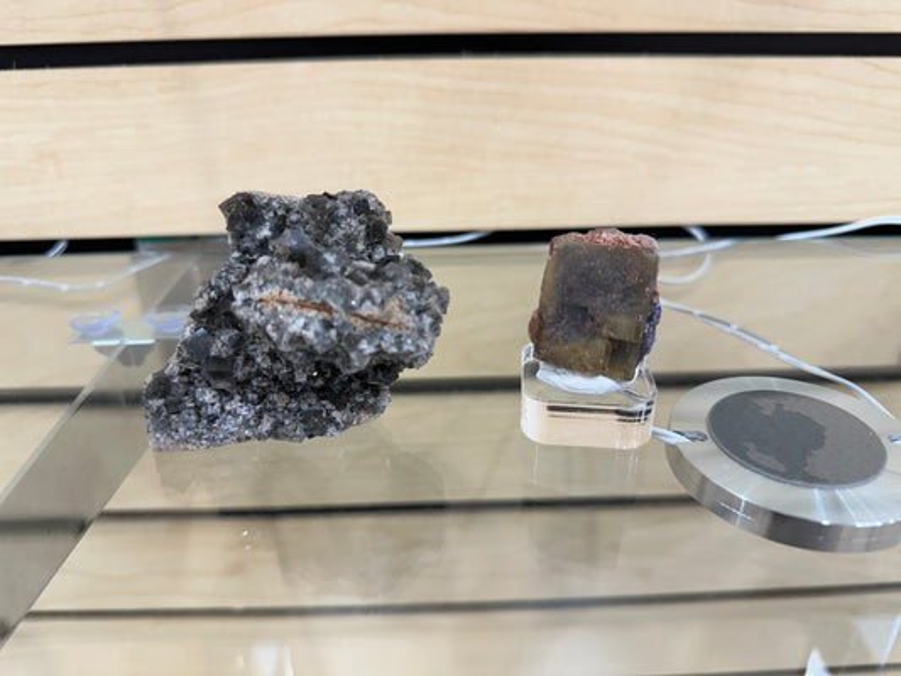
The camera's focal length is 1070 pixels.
### How wide does the hand have to open to take the purple fluorite crystal at column 597, row 303 in inches?
Roughly 1.1 inches.

### I'm curious how long the clear acrylic display stand at column 587, row 409 is. I need it in inches.
Somewhere around 1.3 inches.

### What's the black mineral specimen at column 296, row 327's width in inches?
I'd say 3.1 inches.

### Depth to the purple fluorite crystal at column 597, row 303, please. I need it in inches.
10.1 inches.

### From the purple fluorite crystal at column 597, row 303, how far is the clear acrylic display stand at column 587, row 409 in inches?
Somewhere around 1.1 inches.

